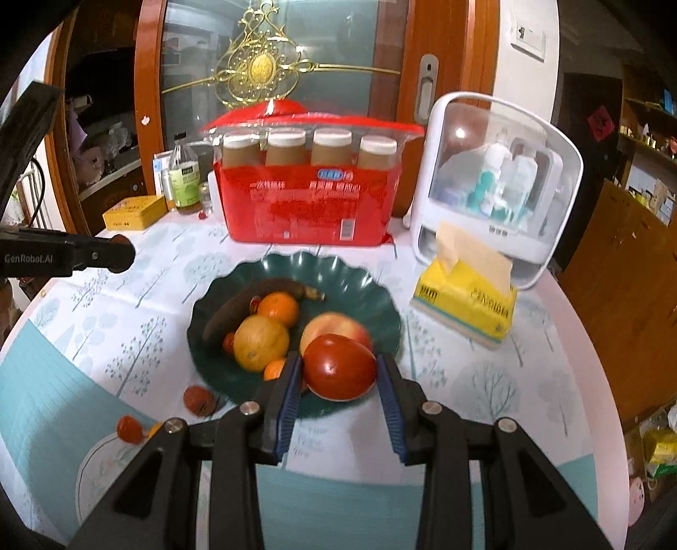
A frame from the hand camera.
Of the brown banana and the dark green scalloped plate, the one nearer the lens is the brown banana.
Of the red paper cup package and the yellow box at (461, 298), the red paper cup package is taller.
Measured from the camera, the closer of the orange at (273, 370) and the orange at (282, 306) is the orange at (273, 370).
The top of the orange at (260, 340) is 2.3 inches above the table.
